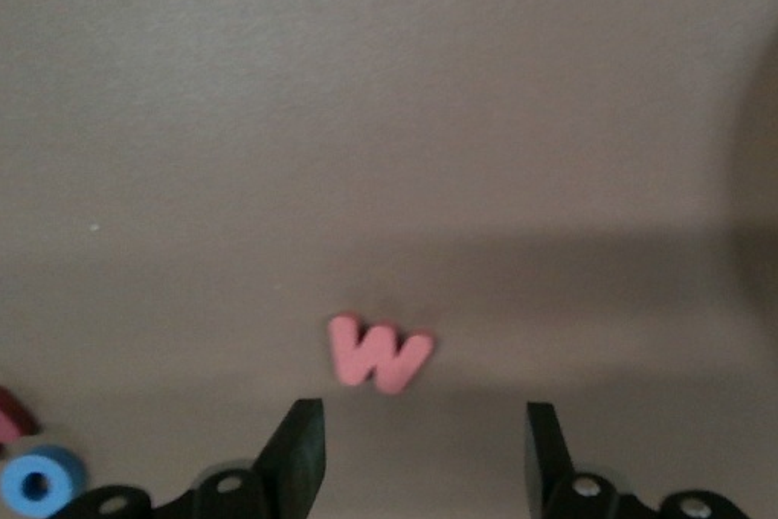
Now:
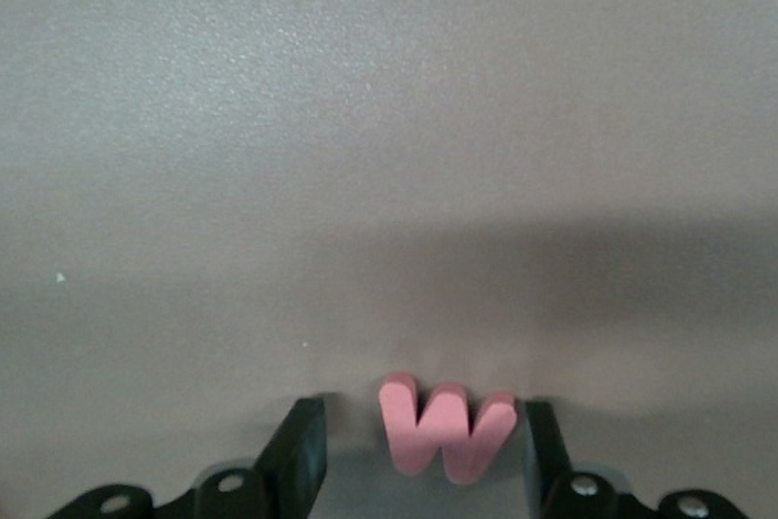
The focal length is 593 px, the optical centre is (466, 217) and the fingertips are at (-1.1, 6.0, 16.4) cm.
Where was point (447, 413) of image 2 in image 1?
[381, 341]
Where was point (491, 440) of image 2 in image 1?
[411, 362]
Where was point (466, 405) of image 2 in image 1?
[395, 336]
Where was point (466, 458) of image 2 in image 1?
[392, 374]
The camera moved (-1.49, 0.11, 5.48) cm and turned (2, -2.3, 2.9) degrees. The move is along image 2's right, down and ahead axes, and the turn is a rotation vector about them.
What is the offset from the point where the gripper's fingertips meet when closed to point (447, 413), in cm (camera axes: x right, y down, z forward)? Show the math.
Match in image 1: (381, 341)
Lens distortion: small
With the camera's turn undone = (381, 341) rotated by (-2, 2.3, -2.9) degrees = (411, 366)
Parallax in y = 366 - 413 = -47 px
Pixels from centre = 366 - 217 = 149 px
Depth = (focal length * move down - pixels from centre * move ahead) / parallax = (593 * 0.11 - 149 * 5.48) / (-47) = (65.23 - 816.52) / (-47) = -751.29 / (-47) = 16.0 cm
Right of the camera = (x - centre x) * depth / focal length = (447 - 466) * 16.0 / 593 = -0.5 cm
Down from the camera = (y - centre y) * depth / focal length = (413 - 217) * 16.0 / 593 = 5.3 cm
Offset = (right, down, depth) - fingertips = (-0.5, 5.3, 16.0) - (-1.1, 6.0, 16.4) = (0.6, -0.7, -0.4) cm
Would the fingertips close on that exact spot? yes
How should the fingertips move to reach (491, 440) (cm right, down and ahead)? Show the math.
Match in image 1: (411, 362)
Lens distortion: small
With the camera's turn undone = (411, 362) rotated by (-2, 2.3, -2.9) degrees = (442, 386)
Parallax in y = 386 - 440 = -54 px
Pixels from centre = 386 - 217 = 169 px
Depth = (focal length * move down - pixels from centre * move ahead) / parallax = (593 * 0.11 - 169 * 5.48) / (-54) = (65.23 - 926.12) / (-54) = -860.89 / (-54) = 15.9 cm
Right of the camera = (x - centre x) * depth / focal length = (491 - 466) * 15.9 / 593 = 0.7 cm
Down from the camera = (y - centre y) * depth / focal length = (440 - 217) * 15.9 / 593 = 6.0 cm
Offset = (right, down, depth) - fingertips = (0.7, 6.0, 15.9) - (-1.1, 6.0, 16.4) = (1.8, 0.0, -0.5) cm
Would the fingertips close on that exact spot? yes
